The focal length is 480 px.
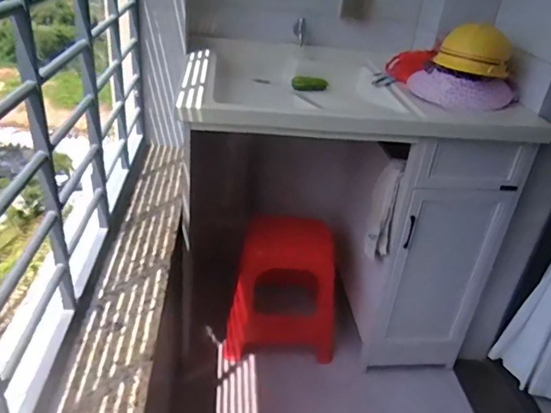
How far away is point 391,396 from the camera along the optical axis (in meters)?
1.627

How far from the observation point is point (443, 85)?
4.488 feet

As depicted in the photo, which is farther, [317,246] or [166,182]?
[317,246]

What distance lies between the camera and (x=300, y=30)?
5.505 feet

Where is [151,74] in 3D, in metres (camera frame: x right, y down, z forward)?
(-0.405, -0.432, 1.564)

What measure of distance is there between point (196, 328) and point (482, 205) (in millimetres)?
1055

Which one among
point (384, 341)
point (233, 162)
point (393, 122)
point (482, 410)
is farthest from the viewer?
point (233, 162)

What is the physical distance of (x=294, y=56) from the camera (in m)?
1.688

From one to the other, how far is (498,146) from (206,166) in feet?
3.480

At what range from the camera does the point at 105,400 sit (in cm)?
82.2

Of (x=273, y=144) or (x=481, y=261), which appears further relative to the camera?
(x=273, y=144)

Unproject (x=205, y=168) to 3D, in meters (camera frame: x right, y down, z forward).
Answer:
(-0.276, -0.152, 1.884)

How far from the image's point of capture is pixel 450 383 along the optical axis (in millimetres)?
1630

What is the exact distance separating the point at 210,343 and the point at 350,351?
0.516 meters

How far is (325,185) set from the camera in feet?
5.841

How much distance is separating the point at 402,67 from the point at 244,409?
124.9 cm

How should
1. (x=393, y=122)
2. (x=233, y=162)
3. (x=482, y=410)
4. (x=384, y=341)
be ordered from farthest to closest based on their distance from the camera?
(x=233, y=162) → (x=384, y=341) → (x=482, y=410) → (x=393, y=122)

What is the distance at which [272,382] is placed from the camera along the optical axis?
1.689m

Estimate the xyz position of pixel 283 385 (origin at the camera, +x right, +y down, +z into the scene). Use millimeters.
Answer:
(28, 630, 1682)

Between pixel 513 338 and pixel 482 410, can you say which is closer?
pixel 482 410

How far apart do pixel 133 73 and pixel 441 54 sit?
94.6 cm

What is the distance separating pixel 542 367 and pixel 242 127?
131.4 cm

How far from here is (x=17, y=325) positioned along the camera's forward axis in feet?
3.130
